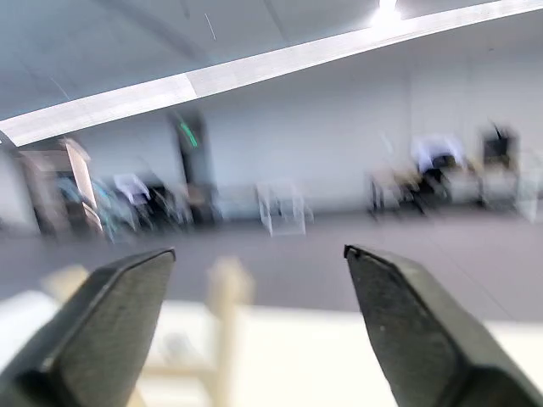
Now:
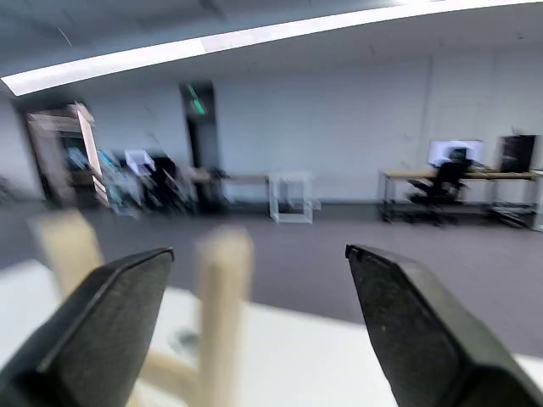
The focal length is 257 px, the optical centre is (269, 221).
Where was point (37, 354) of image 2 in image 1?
on the gripper
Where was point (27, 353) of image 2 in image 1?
on the gripper
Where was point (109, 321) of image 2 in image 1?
on the gripper
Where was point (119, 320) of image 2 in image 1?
on the gripper
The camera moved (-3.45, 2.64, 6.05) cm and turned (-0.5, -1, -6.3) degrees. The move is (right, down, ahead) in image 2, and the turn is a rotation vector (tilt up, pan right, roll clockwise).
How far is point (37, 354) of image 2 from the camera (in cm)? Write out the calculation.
In image 1: it moves with the camera, so can't triangulate
Depth by eye ≈ 4.9 cm
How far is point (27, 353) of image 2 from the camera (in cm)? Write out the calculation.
In image 1: it moves with the camera, so can't triangulate
Depth by eye ≈ 5.0 cm
